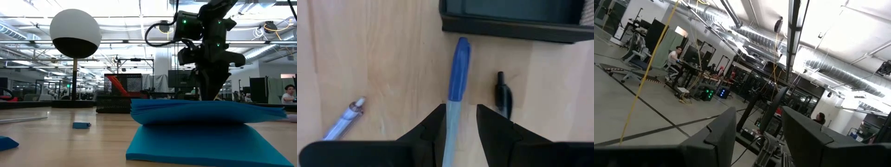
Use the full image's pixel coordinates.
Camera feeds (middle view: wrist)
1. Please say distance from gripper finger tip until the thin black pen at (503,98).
About 0.045 m from the thin black pen at (503,98).
